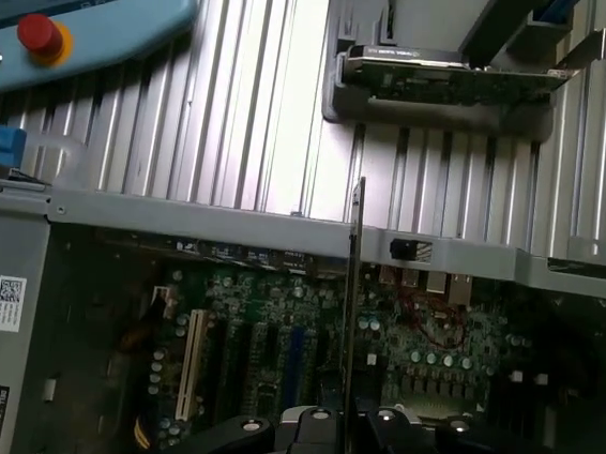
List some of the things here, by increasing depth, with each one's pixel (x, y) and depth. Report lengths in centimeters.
1. green computer motherboard: [231, 339], 34.2 cm
2. black plastic holder: [350, 23], 35.7 cm

